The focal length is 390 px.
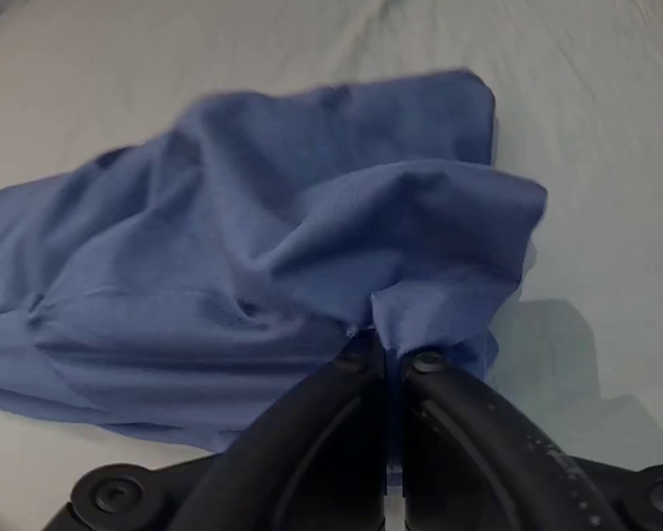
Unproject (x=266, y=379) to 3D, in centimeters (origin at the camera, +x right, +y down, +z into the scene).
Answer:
(-2.3, 4.0, 13.3)

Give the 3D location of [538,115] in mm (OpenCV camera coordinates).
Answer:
(109, -76, 175)

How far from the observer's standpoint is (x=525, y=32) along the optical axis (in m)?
0.20

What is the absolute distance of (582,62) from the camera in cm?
18.0

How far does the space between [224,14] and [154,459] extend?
0.36 meters

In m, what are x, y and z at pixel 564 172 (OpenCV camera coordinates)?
(0.110, -0.040, 0.159)

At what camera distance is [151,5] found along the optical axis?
388 millimetres

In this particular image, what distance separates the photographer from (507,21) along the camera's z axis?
21.1cm

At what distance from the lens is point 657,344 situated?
118 mm

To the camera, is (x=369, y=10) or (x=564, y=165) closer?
(x=564, y=165)

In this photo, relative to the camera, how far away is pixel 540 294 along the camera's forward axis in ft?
0.47

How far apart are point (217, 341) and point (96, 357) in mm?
65

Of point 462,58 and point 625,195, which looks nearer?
point 625,195

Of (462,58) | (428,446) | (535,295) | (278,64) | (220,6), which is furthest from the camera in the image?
(220,6)

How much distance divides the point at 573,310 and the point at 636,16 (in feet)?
0.79

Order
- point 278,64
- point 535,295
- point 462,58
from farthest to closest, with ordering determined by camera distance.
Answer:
point 278,64
point 462,58
point 535,295

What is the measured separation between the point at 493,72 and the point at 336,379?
0.651ft

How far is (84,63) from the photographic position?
36.1cm

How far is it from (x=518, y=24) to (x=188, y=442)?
30.7 cm

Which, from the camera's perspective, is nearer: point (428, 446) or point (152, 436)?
point (428, 446)

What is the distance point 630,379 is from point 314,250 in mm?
127

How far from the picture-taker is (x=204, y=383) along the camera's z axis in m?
0.14

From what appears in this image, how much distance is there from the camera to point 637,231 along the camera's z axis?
0.447ft
